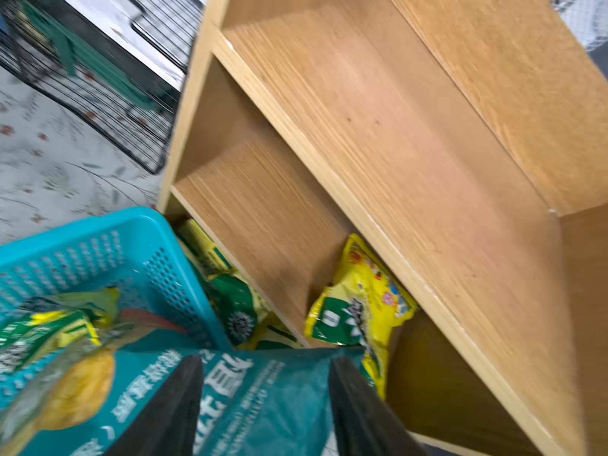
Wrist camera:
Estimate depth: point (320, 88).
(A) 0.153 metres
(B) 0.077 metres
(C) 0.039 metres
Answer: A
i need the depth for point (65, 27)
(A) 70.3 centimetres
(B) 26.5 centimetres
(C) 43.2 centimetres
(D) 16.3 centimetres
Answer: B
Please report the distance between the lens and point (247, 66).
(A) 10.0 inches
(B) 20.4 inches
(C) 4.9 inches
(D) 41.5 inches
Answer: C
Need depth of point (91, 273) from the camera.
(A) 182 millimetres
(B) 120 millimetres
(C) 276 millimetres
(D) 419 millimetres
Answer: C
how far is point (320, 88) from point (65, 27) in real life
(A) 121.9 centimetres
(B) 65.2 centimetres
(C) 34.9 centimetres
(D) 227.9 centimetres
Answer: C
